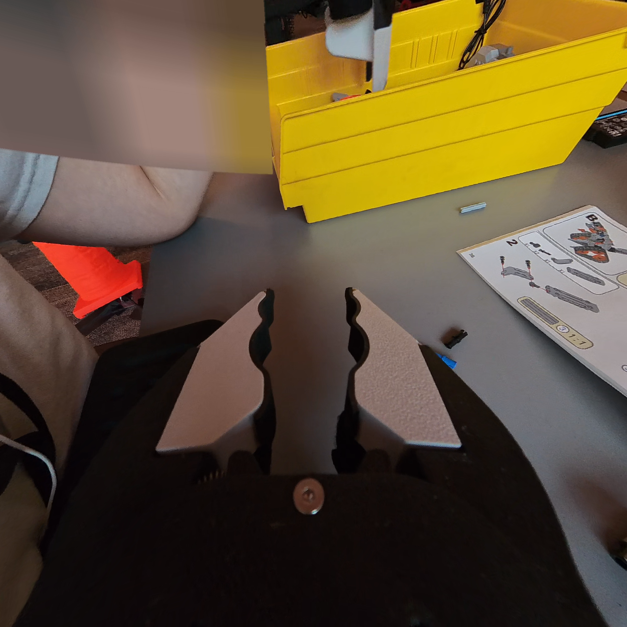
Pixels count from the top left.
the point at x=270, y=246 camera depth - 26 centimeters
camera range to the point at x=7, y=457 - 12 centimeters
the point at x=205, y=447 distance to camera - 6 centimeters
